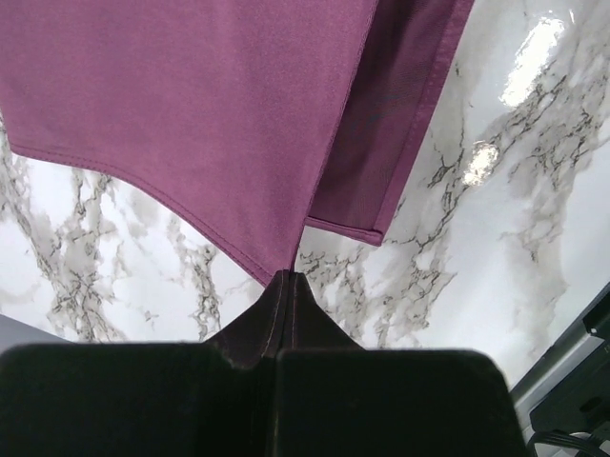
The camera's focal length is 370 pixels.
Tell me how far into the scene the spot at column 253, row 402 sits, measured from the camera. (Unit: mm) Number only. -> 51
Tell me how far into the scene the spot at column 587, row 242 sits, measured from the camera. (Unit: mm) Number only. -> 183
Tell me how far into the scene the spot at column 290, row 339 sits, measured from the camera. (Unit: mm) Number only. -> 82
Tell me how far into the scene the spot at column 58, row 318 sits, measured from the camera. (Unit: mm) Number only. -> 359
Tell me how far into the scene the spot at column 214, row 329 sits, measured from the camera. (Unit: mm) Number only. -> 301
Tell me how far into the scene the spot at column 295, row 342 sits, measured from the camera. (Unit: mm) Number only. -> 79
